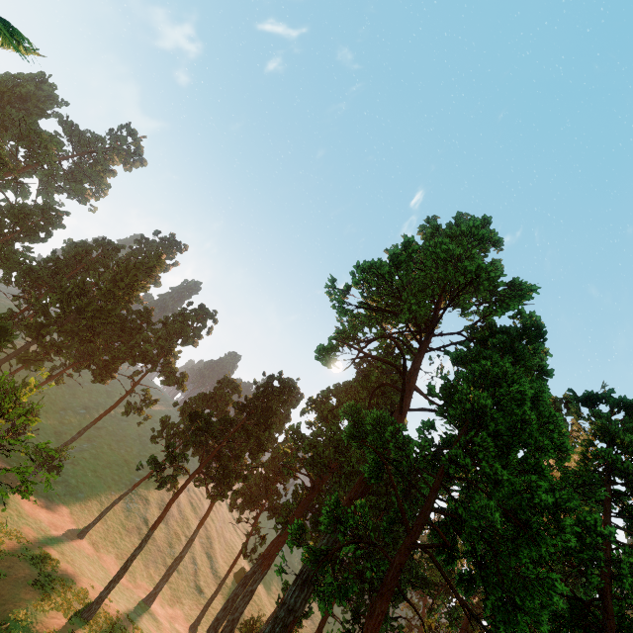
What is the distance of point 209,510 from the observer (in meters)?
38.1

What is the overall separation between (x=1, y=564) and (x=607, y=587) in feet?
117

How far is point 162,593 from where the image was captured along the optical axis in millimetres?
38500

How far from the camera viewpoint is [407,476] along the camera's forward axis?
1952 cm

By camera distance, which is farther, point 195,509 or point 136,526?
point 195,509

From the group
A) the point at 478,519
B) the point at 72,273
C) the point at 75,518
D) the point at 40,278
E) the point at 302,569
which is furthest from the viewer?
the point at 72,273

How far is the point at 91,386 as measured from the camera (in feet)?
252

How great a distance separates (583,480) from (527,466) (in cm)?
655

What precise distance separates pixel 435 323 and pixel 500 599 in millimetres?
19491

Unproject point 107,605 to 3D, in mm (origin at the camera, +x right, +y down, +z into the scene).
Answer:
(-16782, 23209, 25391)

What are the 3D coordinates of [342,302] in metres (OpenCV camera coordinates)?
(2.09, -1.15, 25.28)

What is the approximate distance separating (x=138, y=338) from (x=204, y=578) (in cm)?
3782

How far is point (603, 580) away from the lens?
14.2 metres

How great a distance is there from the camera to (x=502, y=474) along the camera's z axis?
13297 millimetres

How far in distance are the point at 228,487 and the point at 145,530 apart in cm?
2696

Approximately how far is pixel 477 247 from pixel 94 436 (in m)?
71.6

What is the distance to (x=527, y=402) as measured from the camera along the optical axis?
14930 mm

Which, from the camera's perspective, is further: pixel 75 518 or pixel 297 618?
pixel 75 518

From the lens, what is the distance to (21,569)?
22344 millimetres

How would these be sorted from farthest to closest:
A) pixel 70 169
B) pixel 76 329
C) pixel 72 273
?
pixel 70 169
pixel 72 273
pixel 76 329

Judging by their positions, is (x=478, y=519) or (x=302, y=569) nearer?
(x=478, y=519)

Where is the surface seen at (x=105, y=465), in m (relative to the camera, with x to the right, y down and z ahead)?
(-35.36, 24.93, 53.00)

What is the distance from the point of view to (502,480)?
1318 centimetres
